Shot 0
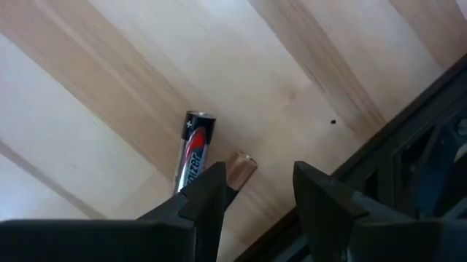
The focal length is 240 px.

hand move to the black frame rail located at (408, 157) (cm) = right: 7.3; up: 0.4; forward: 0.7
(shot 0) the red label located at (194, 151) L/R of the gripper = left
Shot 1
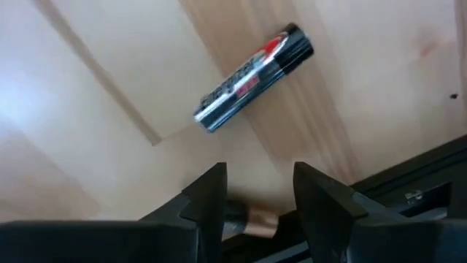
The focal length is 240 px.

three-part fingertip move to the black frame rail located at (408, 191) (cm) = right: 6.6; down: 0.5; back: 0.7
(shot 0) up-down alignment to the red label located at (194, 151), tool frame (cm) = up: 1.0
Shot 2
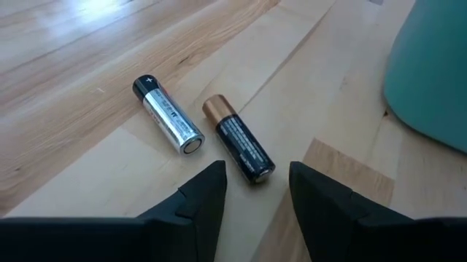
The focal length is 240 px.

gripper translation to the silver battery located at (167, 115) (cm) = left: 4.3; up: 2.5; forward: 1.2
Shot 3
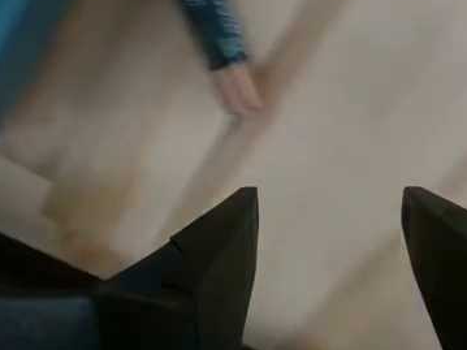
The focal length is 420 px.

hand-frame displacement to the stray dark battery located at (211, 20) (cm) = left: 3.5; up: 4.4; forward: 3.9
